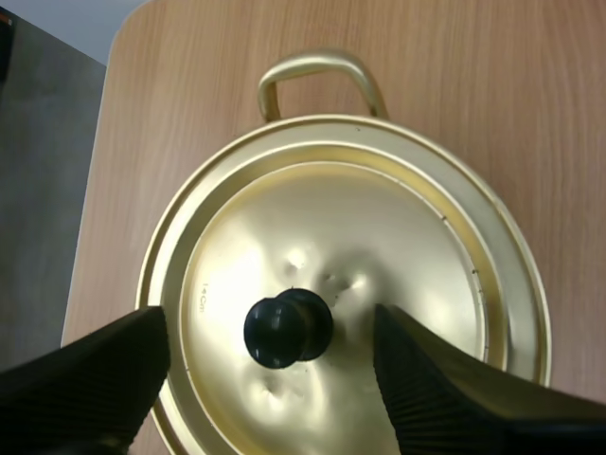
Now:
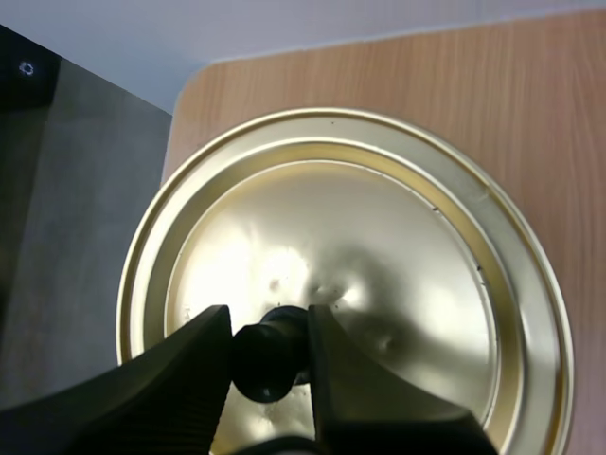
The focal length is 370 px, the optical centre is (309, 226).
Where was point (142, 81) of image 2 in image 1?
[76, 26]
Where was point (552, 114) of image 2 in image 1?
[516, 43]
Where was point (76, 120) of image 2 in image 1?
[33, 97]
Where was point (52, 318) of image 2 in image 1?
[7, 306]
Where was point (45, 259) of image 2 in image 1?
[0, 244]
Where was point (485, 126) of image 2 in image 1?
[443, 59]
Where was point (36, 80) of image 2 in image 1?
out of view
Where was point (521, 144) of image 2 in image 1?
[482, 77]
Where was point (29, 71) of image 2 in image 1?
out of view
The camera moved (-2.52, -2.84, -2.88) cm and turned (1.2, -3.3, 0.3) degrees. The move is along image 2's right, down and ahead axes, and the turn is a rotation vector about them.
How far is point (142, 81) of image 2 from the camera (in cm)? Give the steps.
Same point in image 1: (76, 26)
Lens distortion: small
Corrected for the turn = (76, 26) rotated by (-1.2, 3.3, -0.3) degrees = (106, 43)
Shift in y = 43 - 81 = -38 px
Pixels from centre = 43 - 226 = -183 px
Depth = (focal length * move down - pixels from centre * move ahead) / shift = (370 * (-2.84) - (-183) * (-2.88)) / (-38) = (-1050.8 - 527.04) / (-38) = -1577.84 / (-38) = 41.5 cm
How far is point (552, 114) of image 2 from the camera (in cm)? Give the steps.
Same point in image 1: (516, 43)
Lens distortion: small
Corrected for the turn = (516, 43) rotated by (-1.2, 3.3, -0.3) degrees = (542, 45)
Shift in y = 45 - 114 = -69 px
Pixels from centre = 45 - 226 = -181 px
Depth = (focal length * move down - pixels from centre * move ahead) / shift = (370 * (-2.84) - (-181) * (-2.88)) / (-69) = (-1050.8 - 521.28) / (-69) = -1572.08 / (-69) = 22.8 cm
